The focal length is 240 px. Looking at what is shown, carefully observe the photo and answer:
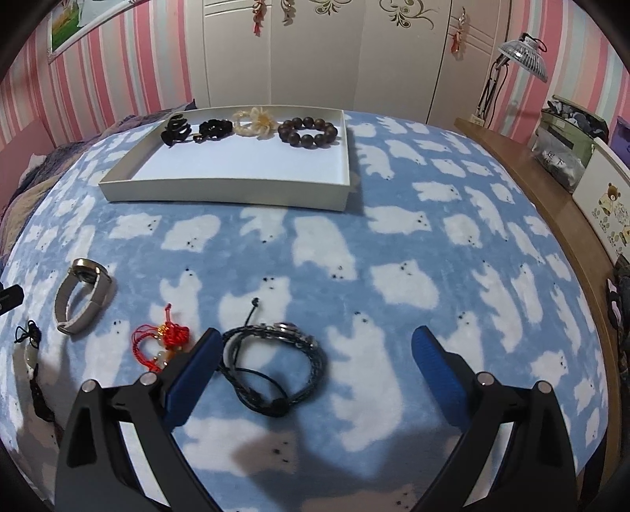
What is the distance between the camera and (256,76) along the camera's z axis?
869mm

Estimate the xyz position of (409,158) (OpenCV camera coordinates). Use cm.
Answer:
(14.6, -15.6, 33.5)

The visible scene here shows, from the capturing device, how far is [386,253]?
218 mm

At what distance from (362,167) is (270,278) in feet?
0.668

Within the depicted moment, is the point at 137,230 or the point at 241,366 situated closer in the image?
the point at 241,366

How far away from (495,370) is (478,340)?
0.033 meters

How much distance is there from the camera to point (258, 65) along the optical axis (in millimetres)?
821

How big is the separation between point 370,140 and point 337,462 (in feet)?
1.362

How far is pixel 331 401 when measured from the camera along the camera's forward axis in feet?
0.456

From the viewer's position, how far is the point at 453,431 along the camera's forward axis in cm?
12.2

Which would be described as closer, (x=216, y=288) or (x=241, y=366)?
(x=241, y=366)

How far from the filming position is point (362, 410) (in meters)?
0.136

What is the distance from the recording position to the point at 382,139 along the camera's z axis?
368 millimetres

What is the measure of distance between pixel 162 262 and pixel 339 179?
21.8cm

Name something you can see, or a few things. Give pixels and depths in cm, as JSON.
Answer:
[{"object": "tray", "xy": [221, 193], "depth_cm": 23.2}]

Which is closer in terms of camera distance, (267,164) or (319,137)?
(267,164)

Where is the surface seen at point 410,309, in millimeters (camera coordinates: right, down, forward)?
(77, 41, 184)

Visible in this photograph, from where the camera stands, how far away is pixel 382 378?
0.149 m
